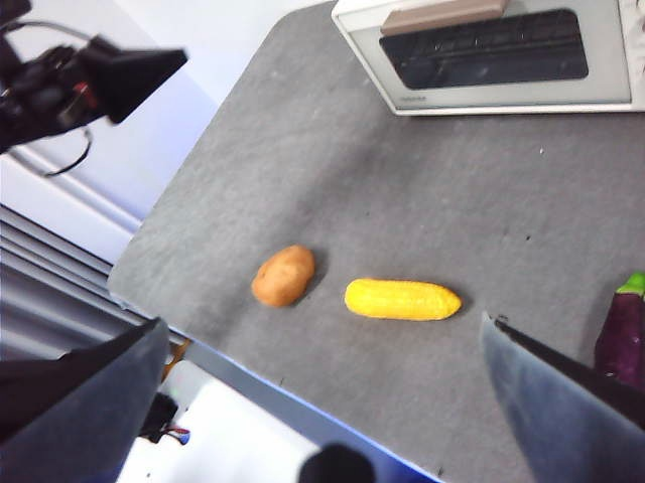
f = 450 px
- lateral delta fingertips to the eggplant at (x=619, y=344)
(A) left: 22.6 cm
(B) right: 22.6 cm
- (B)
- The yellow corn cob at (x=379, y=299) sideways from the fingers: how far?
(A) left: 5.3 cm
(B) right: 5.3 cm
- (B)
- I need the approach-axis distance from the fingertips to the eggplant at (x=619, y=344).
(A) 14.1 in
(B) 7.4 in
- (B)
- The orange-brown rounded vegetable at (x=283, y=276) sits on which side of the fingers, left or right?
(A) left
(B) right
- (A)
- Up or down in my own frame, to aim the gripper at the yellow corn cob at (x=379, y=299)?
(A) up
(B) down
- (B)
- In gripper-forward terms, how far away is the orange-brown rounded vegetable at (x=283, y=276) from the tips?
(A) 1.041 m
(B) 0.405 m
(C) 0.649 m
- (B)
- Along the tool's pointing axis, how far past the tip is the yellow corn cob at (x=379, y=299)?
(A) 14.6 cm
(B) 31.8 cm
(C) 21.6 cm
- (B)
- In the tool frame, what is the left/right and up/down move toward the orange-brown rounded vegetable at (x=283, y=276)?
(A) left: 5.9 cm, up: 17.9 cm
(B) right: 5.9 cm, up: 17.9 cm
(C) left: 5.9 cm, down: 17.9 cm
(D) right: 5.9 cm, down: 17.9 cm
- (C)
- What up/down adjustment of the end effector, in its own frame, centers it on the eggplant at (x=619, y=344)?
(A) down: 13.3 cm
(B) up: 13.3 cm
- (A)
